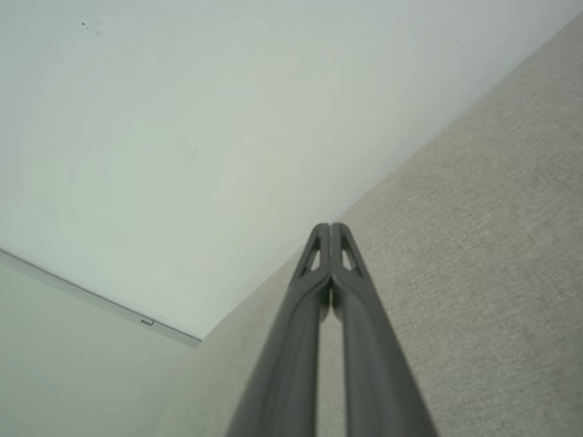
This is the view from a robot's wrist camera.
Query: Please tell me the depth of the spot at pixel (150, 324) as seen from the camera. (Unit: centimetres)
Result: 102.7 cm
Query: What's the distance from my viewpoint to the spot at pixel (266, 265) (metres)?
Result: 0.796 m
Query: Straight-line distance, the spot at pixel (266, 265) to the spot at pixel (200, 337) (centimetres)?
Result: 43.7 cm
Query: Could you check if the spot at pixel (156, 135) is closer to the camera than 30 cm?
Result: No
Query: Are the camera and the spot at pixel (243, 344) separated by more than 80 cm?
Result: No
